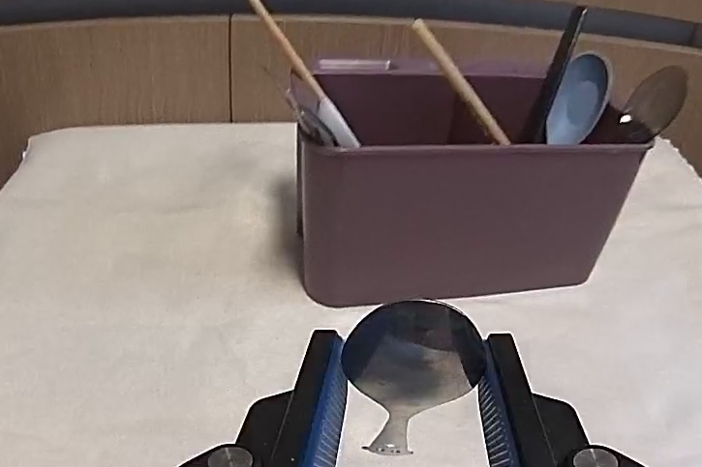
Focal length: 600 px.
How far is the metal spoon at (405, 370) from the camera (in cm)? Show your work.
True size ≈ 2.5 cm
Endpoints: (357, 324), (439, 404)
Size in the image = √((439 − 357)² + (404 − 324)²) = 115 px
Depth = focal length × true size / size in the image = 600 × 2.5 / 115 = 13.0 cm
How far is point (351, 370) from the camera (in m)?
0.125
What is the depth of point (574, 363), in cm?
30.1
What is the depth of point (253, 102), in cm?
46.2
